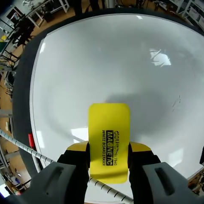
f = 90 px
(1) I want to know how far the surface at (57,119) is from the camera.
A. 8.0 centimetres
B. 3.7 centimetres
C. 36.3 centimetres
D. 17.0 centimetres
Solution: D
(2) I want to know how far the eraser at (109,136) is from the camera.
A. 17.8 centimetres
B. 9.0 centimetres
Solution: B
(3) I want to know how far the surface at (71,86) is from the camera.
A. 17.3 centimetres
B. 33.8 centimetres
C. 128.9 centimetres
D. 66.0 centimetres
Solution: A
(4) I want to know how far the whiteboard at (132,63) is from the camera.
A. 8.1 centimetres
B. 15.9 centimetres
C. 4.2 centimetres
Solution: B
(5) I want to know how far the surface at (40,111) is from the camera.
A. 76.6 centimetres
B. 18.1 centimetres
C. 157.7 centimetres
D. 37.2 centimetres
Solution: B
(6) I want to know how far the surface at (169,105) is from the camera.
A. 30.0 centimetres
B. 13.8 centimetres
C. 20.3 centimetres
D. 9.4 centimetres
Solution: B
